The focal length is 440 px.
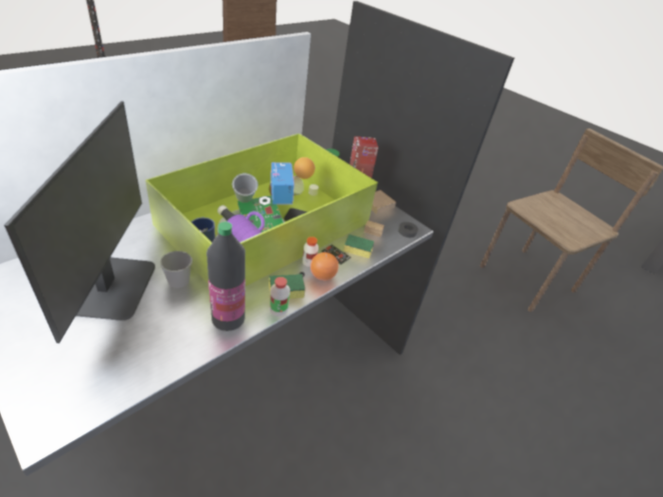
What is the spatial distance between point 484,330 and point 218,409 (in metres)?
1.379

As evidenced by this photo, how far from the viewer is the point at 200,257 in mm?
1218

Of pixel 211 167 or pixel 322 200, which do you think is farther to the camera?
pixel 322 200

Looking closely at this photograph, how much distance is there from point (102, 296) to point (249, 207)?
52.6 cm

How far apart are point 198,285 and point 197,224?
8.15 inches

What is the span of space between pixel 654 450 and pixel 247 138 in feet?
7.082

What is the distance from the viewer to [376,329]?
2.204 meters

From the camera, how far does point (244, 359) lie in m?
2.012

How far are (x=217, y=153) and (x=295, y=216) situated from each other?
430 mm

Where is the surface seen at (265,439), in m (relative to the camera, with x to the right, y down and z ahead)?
(-0.259, 0.751, 1.749)

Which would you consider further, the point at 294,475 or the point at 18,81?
the point at 294,475

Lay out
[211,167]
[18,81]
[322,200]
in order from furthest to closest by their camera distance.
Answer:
[322,200] → [211,167] → [18,81]

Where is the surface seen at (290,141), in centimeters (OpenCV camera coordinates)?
(-15.3, -39.8, 164.2)

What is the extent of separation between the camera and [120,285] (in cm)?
119.6

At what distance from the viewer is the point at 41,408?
0.928 m

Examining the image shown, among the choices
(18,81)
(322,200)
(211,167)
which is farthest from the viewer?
(322,200)

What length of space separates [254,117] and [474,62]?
2.706 ft

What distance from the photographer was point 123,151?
1156 mm

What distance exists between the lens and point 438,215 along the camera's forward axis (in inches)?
64.83

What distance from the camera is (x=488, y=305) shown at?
2477 millimetres

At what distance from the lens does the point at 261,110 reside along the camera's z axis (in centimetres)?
171.6

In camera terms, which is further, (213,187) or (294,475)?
(294,475)

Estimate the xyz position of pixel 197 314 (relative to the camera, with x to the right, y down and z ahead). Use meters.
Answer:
(-0.354, 0.175, 1.167)
